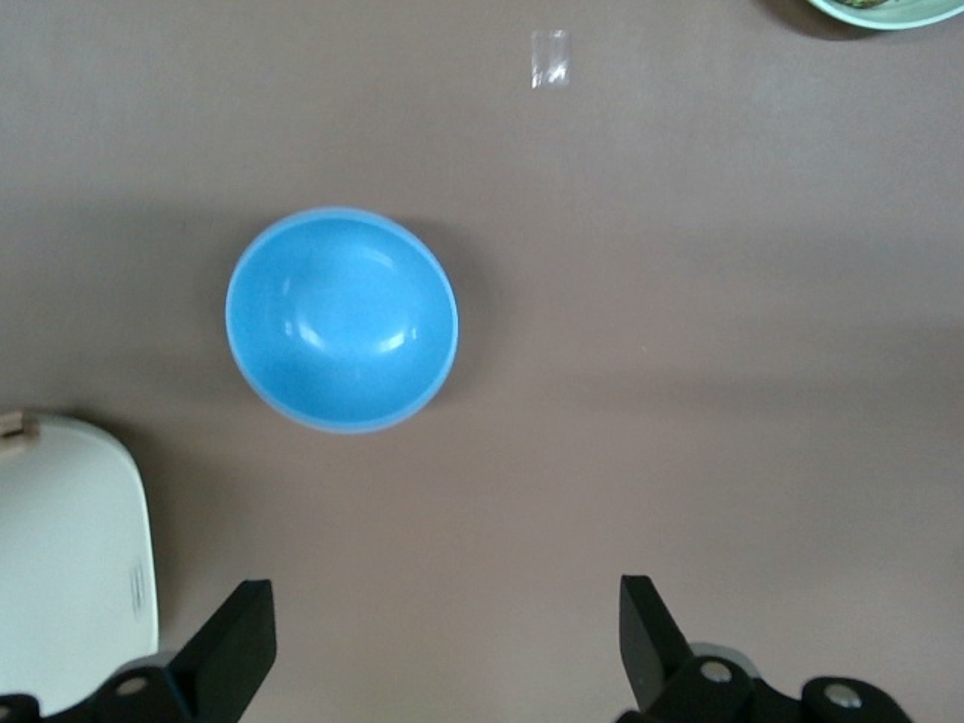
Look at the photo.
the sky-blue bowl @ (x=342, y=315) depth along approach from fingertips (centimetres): 22.9
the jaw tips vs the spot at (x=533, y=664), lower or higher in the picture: higher
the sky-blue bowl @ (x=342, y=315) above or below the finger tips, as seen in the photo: above
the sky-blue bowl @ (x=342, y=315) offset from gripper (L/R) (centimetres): 8.5 to the left
